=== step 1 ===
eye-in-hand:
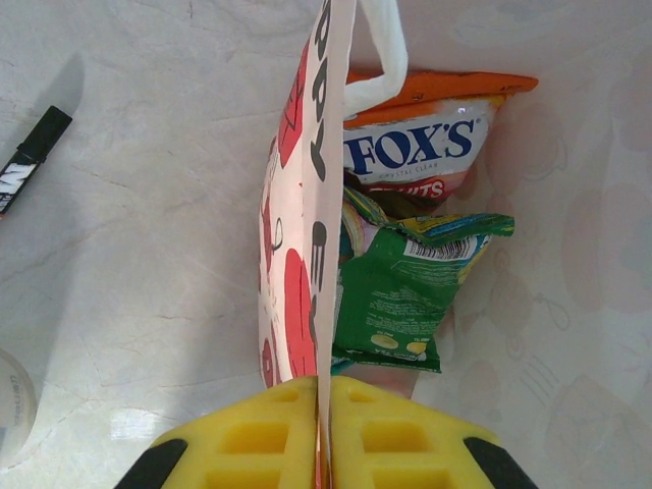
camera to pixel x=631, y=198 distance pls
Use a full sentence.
By my estimate, pixel x=631, y=198 is 16.2 centimeters from the camera.
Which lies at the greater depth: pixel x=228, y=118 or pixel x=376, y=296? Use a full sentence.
Comparing pixel x=376, y=296 and pixel x=228, y=118, the more distant object is pixel x=228, y=118.
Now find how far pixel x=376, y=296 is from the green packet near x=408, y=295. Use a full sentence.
In the real scene, the green packet near x=408, y=295 and pixel x=376, y=296 are separated by 1.8 centimeters, point to point.
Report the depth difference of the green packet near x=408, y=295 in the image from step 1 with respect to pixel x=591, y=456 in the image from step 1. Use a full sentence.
Measured from the camera, the green packet near x=408, y=295 in the image from step 1 sits behind pixel x=591, y=456 in the image from step 1 by 6.5 centimeters.
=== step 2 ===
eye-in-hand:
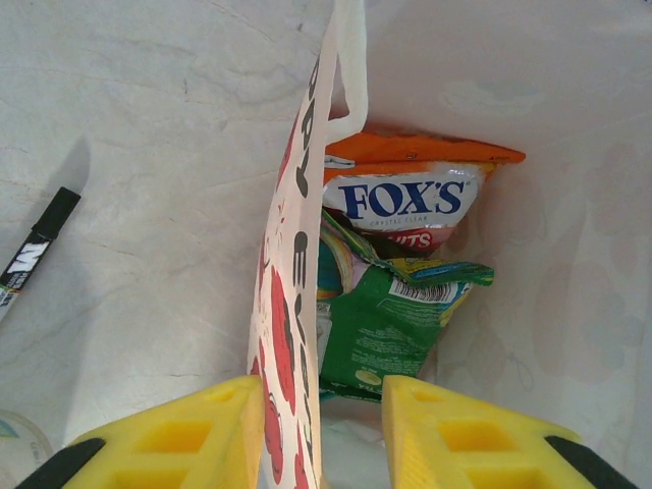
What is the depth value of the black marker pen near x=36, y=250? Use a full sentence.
The distance between the lens and the black marker pen near x=36, y=250 is 28.5 centimeters.
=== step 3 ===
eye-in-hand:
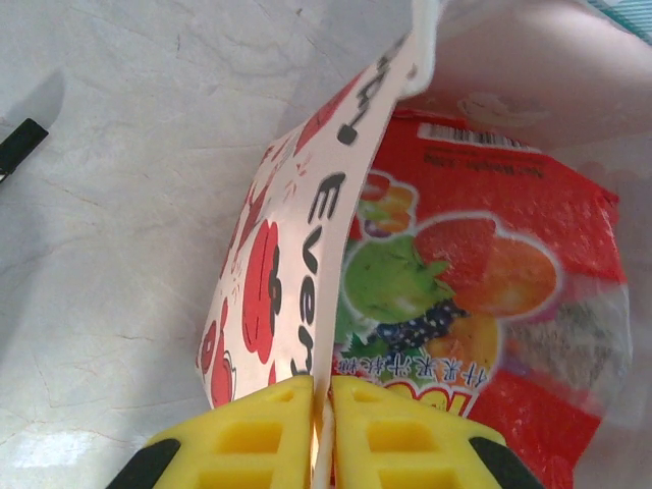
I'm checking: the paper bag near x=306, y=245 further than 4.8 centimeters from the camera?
Yep
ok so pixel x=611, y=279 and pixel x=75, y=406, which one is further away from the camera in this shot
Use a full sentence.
Checking pixel x=611, y=279 against pixel x=75, y=406, the farther from the camera turns out to be pixel x=75, y=406.
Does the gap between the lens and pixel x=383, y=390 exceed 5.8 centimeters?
Yep
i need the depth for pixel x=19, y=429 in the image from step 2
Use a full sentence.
The range from the camera to pixel x=19, y=429 in the image from step 2 is 28.1 centimeters.
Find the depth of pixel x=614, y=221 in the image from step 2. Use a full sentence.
The depth of pixel x=614, y=221 in the image from step 2 is 16.7 centimeters.
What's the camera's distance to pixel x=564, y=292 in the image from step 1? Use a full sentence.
Pixel x=564, y=292 in the image from step 1 lies at roughly 18.5 centimeters from the camera.
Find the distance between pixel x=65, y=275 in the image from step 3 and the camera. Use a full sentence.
Pixel x=65, y=275 in the image from step 3 is at a depth of 28.3 centimeters.
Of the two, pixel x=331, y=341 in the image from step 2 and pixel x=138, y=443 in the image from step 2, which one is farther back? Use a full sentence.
Between pixel x=331, y=341 in the image from step 2 and pixel x=138, y=443 in the image from step 2, the more distant from the lens is pixel x=331, y=341 in the image from step 2.
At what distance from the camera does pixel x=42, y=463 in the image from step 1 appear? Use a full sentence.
By my estimate, pixel x=42, y=463 in the image from step 1 is 28.1 centimeters from the camera.
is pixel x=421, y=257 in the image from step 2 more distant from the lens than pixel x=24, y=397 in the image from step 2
Nope
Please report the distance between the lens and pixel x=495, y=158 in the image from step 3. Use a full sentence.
The range from the camera to pixel x=495, y=158 in the image from step 3 is 14.5 centimeters.
